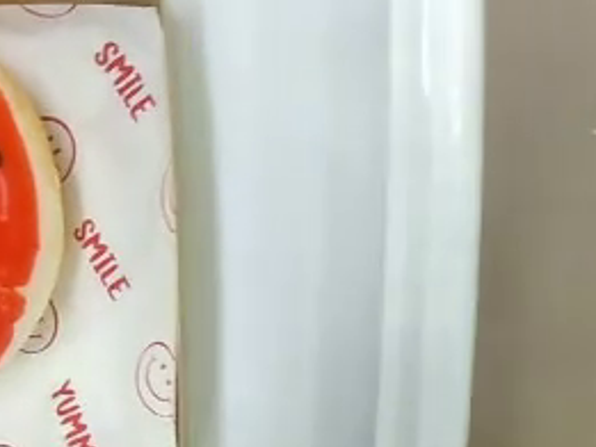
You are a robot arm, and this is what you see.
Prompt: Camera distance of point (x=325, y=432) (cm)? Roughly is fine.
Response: 19

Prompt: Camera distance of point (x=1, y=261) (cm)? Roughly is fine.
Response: 17

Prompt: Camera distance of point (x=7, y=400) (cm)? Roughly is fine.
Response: 20

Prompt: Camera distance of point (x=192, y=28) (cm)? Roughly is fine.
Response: 19

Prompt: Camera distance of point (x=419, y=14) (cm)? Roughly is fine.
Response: 16

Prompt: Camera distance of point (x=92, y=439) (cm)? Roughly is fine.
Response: 20

